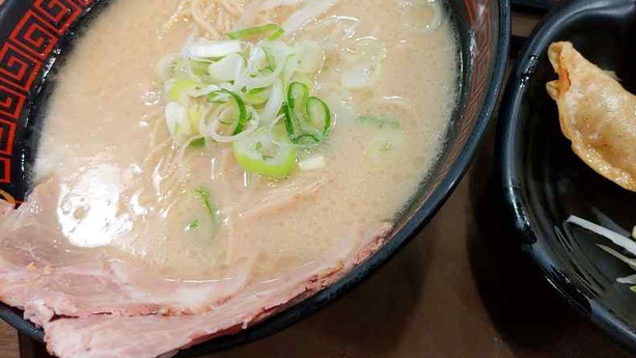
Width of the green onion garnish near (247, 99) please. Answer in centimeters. That'd be about 6.8 centimeters.
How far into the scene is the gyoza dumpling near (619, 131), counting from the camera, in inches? That's 13.2 inches.
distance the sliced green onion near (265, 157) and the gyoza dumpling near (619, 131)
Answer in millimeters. Best guess: 146 millimeters.
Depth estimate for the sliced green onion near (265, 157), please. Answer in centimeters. It's about 30.0 centimeters away.
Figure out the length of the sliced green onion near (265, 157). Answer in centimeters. It's about 2.4 centimeters long.
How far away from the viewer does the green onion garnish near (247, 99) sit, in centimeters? Roughly 30.6 centimeters from the viewpoint.
